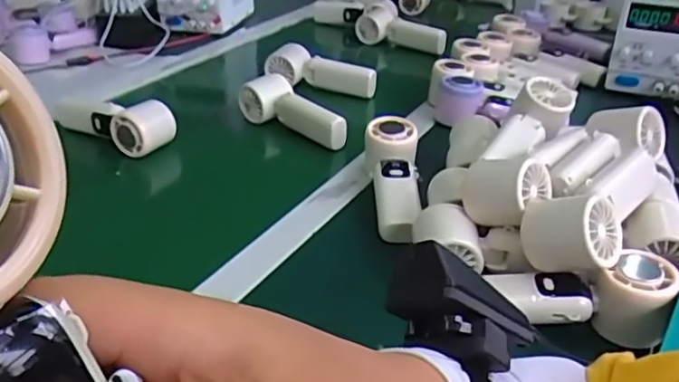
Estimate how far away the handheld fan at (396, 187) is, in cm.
62.2
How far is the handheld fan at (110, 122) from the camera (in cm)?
75.9
